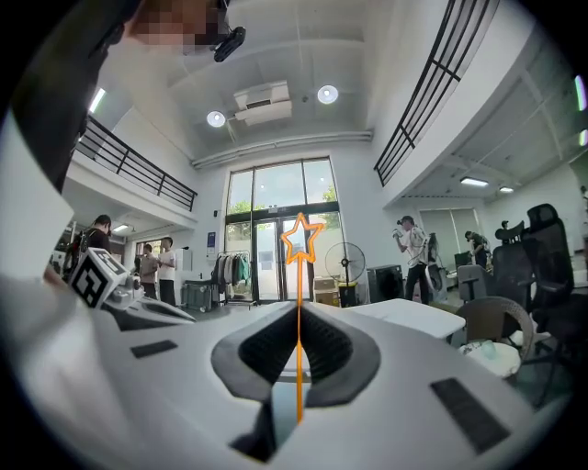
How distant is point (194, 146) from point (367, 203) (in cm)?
647.3

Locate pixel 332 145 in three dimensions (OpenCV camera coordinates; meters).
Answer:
(1.168, -3.047, 4.272)

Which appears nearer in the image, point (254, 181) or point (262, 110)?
point (262, 110)

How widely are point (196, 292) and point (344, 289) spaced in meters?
3.81

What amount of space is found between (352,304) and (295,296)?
1.53m

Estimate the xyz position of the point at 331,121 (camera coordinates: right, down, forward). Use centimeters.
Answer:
(121.5, -414.7, 425.6)

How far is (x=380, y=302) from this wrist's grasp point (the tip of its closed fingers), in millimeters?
1126

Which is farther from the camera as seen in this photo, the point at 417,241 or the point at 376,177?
the point at 376,177

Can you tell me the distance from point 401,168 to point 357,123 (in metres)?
2.97

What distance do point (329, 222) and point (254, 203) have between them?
2443mm

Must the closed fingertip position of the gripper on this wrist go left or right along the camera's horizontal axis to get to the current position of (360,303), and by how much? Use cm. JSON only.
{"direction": "right", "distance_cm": 148.6}

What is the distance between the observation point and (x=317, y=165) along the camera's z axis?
4448mm

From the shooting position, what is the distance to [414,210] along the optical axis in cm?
346.8

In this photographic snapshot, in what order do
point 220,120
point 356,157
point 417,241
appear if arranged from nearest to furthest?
point 417,241, point 220,120, point 356,157

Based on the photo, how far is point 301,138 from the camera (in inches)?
153.67

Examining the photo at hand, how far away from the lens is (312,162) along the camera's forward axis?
14.724 feet

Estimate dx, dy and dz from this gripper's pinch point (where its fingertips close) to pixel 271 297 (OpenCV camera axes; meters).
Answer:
(-0.755, 1.783, 3.566)

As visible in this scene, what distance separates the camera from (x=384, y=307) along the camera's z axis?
0.78 meters

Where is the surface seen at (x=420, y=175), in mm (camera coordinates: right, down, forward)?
(2311, -1091, 2012)

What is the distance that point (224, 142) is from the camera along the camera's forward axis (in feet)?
14.98

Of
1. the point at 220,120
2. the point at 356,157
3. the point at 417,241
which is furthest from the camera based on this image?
the point at 356,157

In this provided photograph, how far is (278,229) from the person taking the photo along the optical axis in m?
4.05

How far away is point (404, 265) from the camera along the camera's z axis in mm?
3207

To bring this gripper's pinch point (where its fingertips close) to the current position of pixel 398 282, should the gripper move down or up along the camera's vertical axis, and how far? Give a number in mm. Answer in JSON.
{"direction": "down", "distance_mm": 982}

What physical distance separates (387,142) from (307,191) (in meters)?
2.74

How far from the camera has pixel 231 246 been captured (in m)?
4.10
